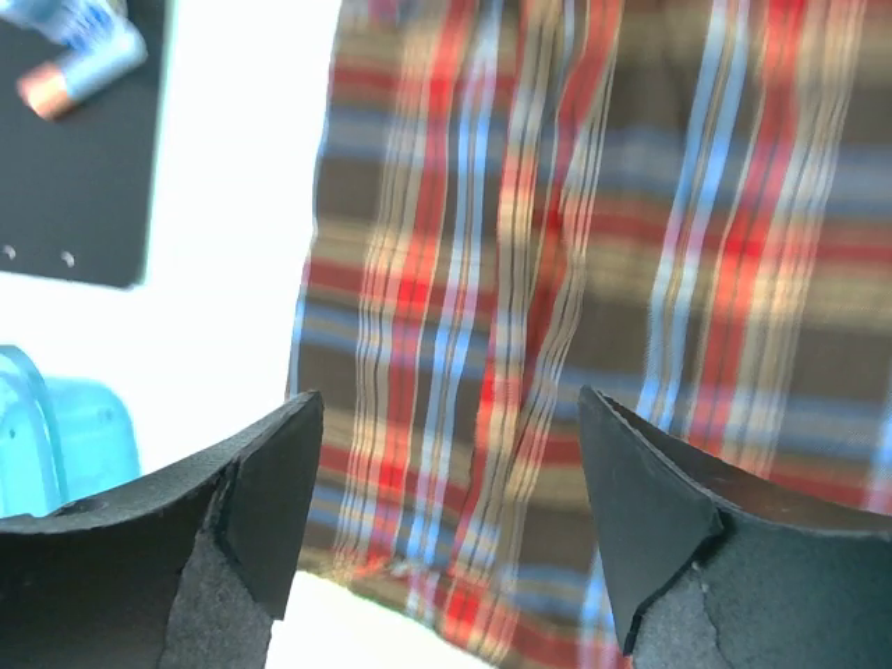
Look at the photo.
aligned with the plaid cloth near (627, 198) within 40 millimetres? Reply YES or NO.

NO

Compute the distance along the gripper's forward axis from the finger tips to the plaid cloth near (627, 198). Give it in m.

approx. 0.15 metres

